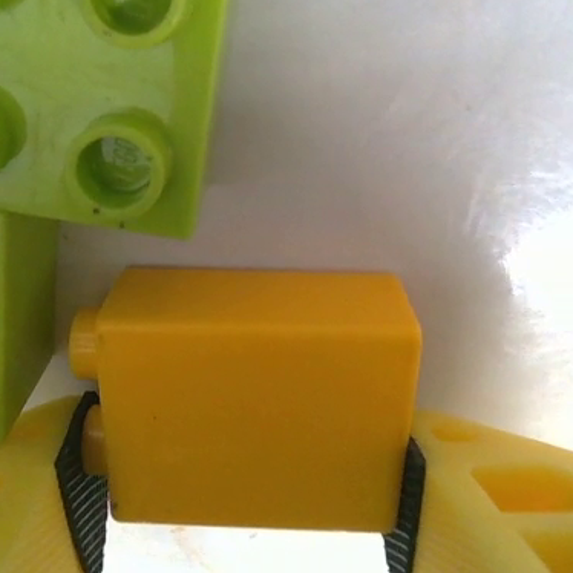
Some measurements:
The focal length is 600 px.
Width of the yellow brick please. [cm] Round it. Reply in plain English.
The yellow brick: about 4 cm.

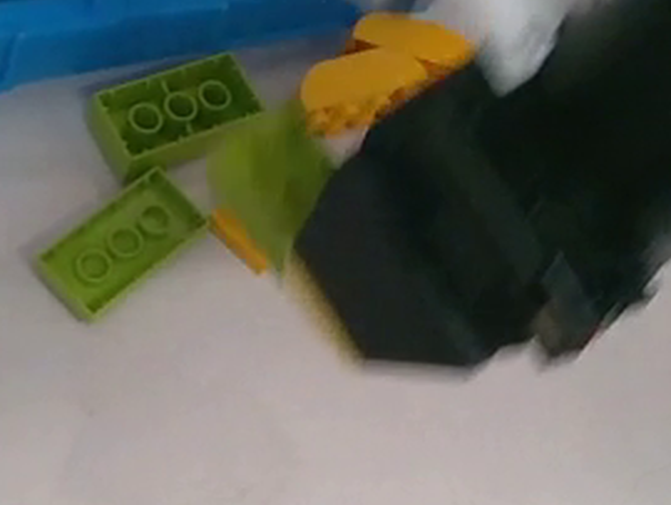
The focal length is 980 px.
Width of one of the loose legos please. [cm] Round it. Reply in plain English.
The loose legos: about 3 cm.

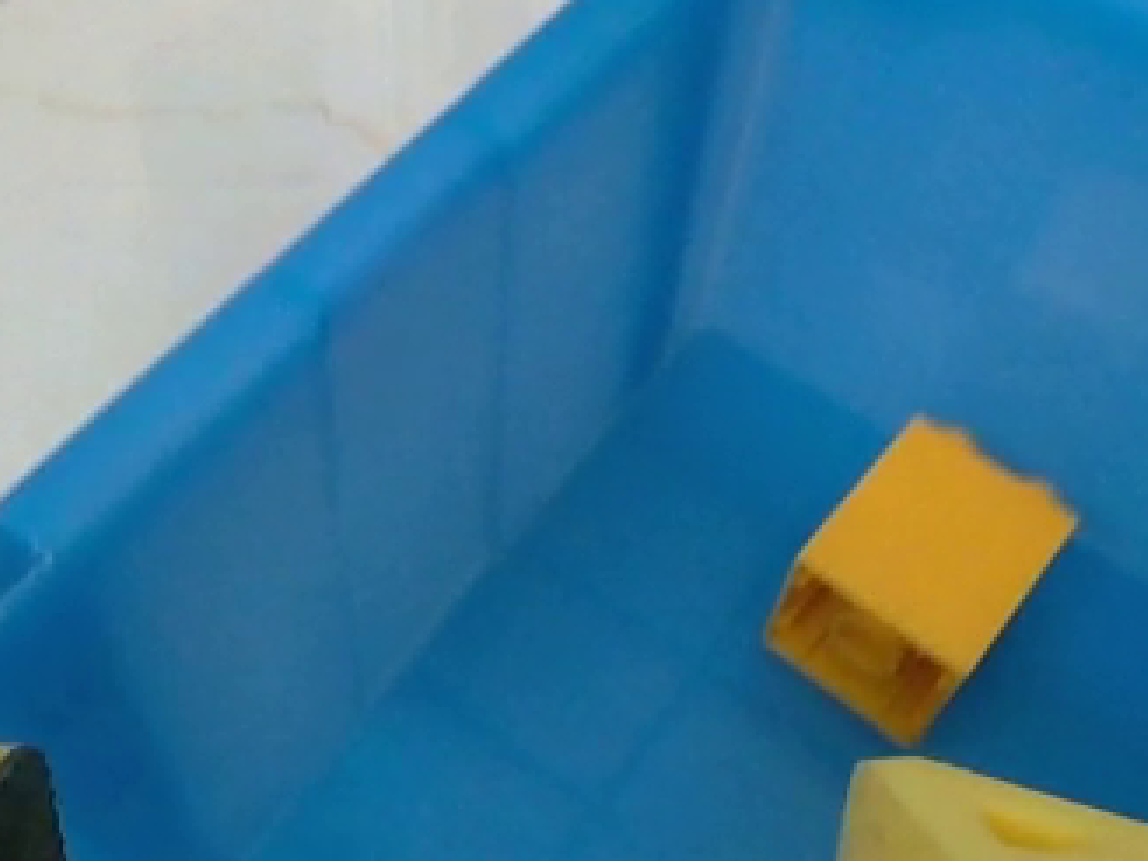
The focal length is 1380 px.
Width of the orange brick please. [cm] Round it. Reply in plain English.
The orange brick: about 3 cm.

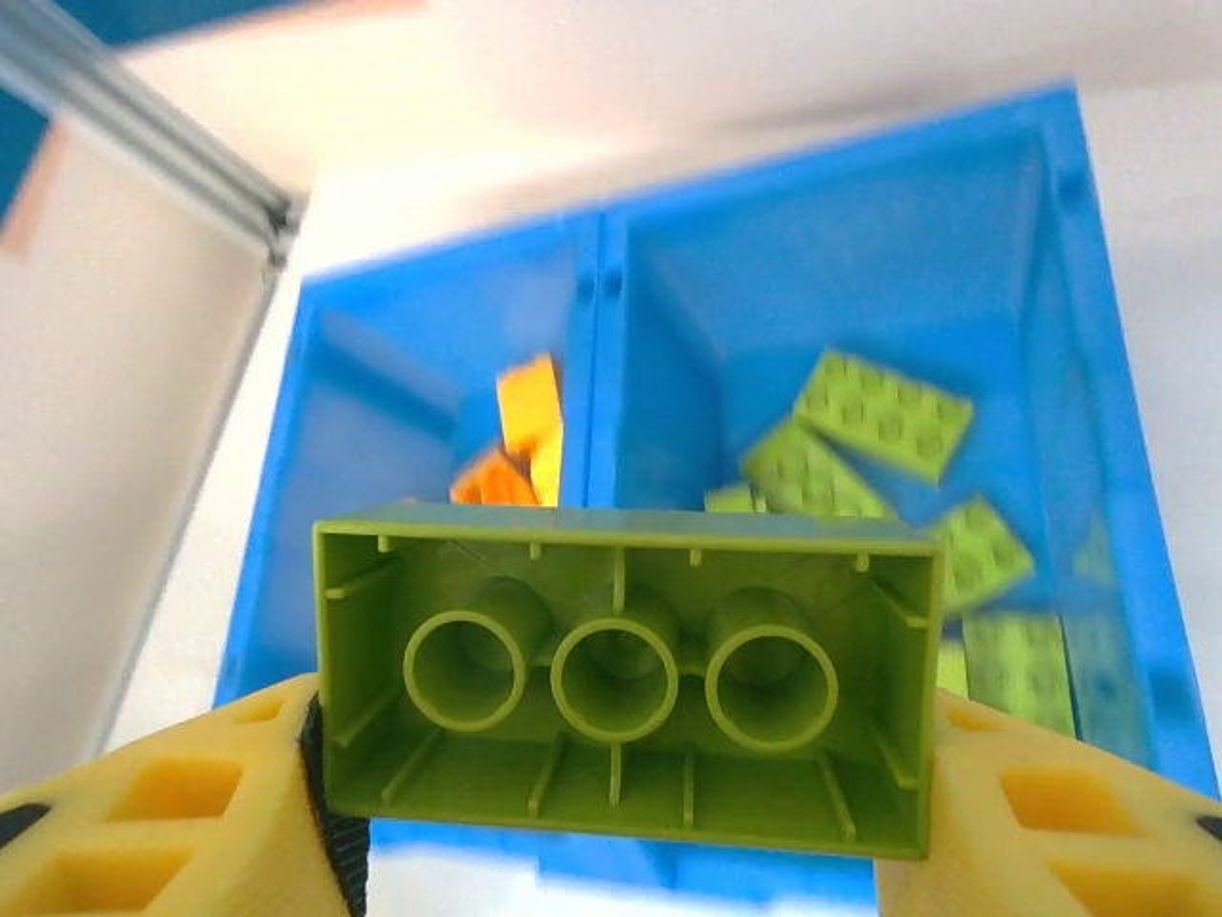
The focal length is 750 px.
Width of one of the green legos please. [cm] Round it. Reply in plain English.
The green legos: about 4 cm.

